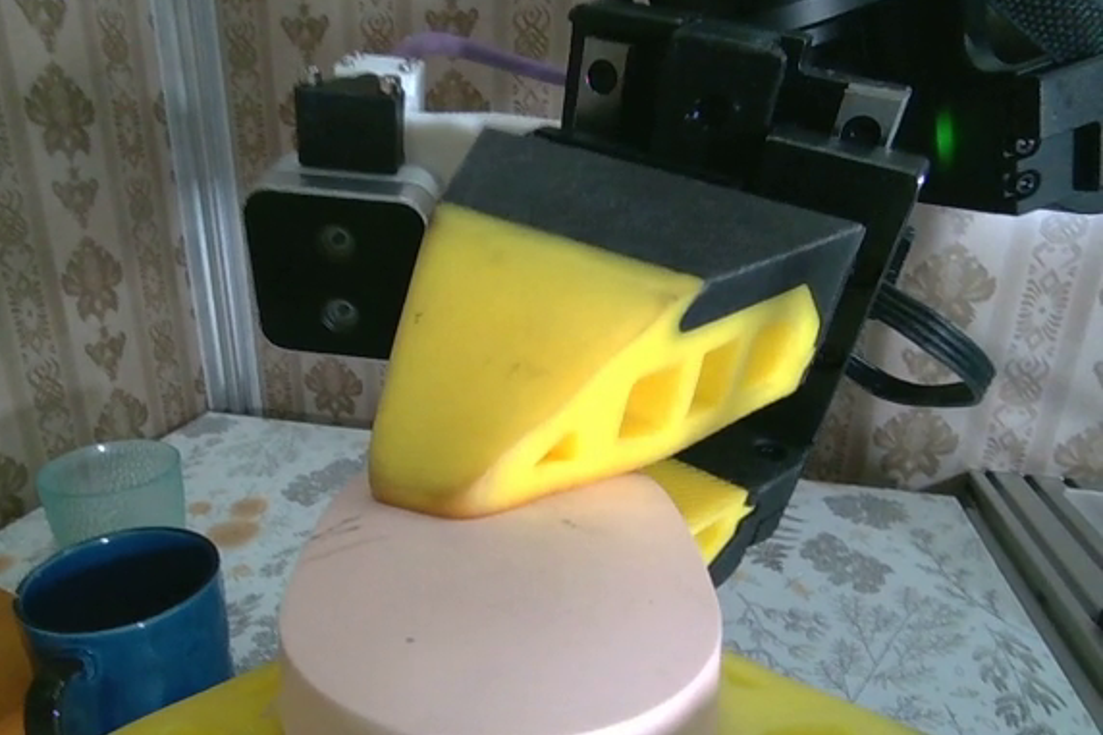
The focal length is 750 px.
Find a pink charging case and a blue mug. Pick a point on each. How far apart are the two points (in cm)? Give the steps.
Pink charging case: pixel (496, 705), depth ~ 5.6 cm
Blue mug: pixel (153, 593), depth ~ 39.3 cm
Gap across the image ~ 19.3 cm
Depth gap = 39.3 - 5.6 = 33.7 cm
Distance = sqrt(gap across the image**2 + depth gap**2) = sqrt(19.3**2 + 33.7**2) = 38.8 cm
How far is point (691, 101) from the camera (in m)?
0.121
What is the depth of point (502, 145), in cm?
10.9
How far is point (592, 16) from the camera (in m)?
0.131
